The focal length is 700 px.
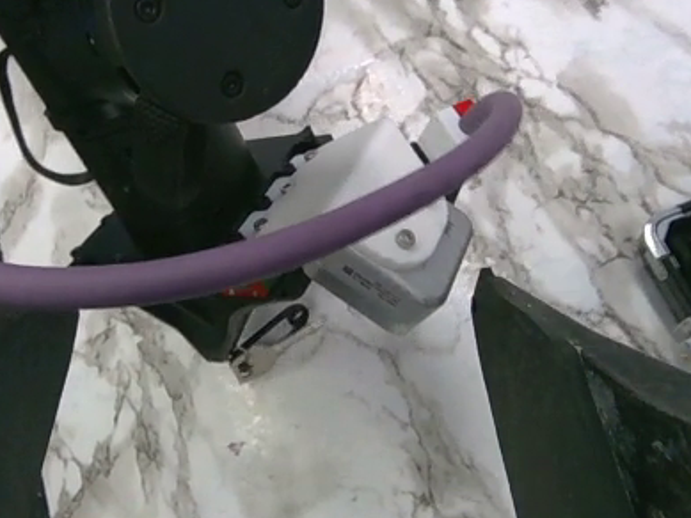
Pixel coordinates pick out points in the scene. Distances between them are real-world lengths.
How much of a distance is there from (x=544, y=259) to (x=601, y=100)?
0.093m

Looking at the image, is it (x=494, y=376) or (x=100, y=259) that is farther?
(x=100, y=259)

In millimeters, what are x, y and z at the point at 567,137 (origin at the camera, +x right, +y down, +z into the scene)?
(116, -64, 368)

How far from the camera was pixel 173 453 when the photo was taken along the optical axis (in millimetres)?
363

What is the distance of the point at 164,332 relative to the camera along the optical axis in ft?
1.254

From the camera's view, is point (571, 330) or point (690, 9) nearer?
point (571, 330)

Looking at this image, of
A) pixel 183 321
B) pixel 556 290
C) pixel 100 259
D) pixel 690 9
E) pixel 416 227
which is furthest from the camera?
pixel 690 9

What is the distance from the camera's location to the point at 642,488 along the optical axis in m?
0.082

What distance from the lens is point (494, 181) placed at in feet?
1.210

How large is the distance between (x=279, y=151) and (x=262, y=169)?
1.2 centimetres

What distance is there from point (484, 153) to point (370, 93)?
256 mm

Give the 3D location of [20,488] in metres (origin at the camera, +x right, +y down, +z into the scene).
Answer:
(-0.056, 0.040, 0.120)

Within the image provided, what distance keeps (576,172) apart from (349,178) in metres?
0.199

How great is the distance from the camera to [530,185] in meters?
0.365

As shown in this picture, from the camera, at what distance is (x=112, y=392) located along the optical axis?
37.8 cm

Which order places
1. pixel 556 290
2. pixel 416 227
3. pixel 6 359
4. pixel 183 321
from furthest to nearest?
pixel 556 290 > pixel 183 321 > pixel 416 227 > pixel 6 359

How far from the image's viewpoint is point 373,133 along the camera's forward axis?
0.208 m

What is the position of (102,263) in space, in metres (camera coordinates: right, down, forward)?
(-0.092, 0.002, 0.258)

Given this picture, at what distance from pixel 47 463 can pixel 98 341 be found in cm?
6.9

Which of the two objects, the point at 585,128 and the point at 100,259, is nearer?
the point at 100,259

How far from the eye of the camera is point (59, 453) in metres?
0.375

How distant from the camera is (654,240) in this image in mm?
310

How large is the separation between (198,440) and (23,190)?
0.649ft
